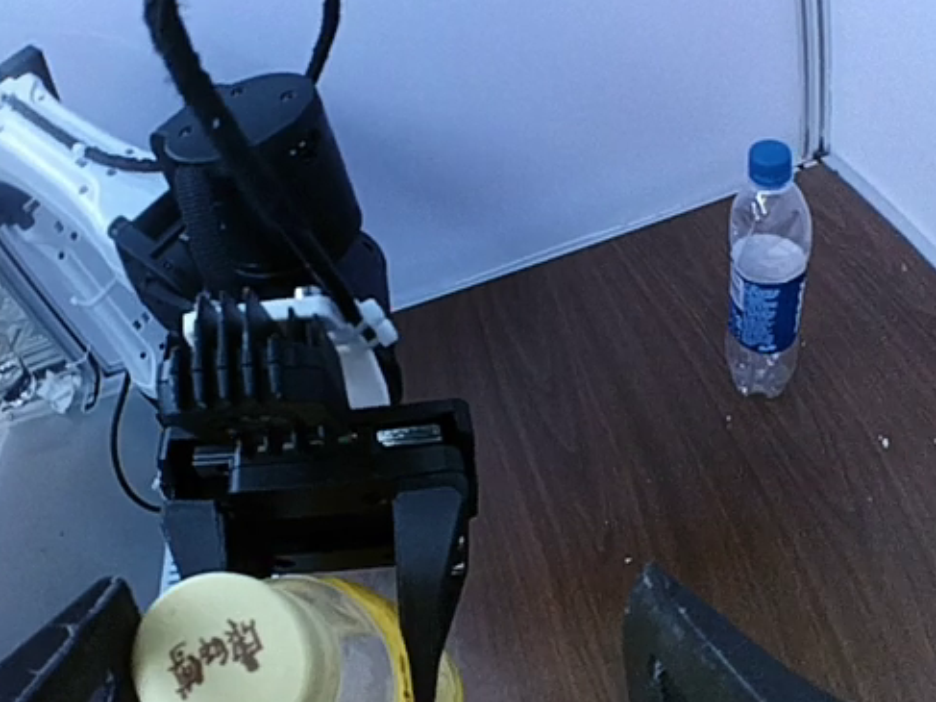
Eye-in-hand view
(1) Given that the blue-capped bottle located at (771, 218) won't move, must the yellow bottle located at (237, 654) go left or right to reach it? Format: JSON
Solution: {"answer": "right"}
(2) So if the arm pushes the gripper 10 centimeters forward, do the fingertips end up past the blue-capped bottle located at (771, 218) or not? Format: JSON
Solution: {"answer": false}
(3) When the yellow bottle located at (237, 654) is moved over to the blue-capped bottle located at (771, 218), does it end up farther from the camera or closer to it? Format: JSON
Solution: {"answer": "farther"}
